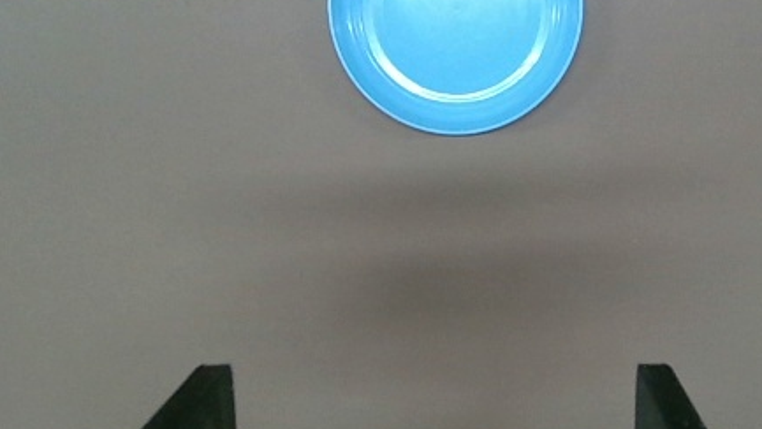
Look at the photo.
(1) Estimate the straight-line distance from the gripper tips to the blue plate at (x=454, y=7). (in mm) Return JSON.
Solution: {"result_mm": 413}
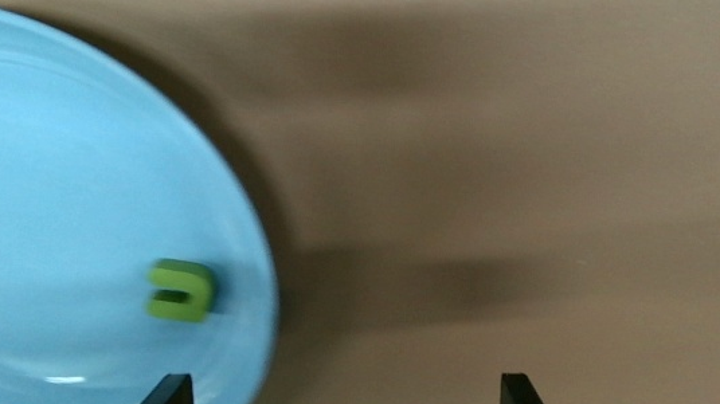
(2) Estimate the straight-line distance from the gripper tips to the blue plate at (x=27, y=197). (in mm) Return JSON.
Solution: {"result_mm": 137}
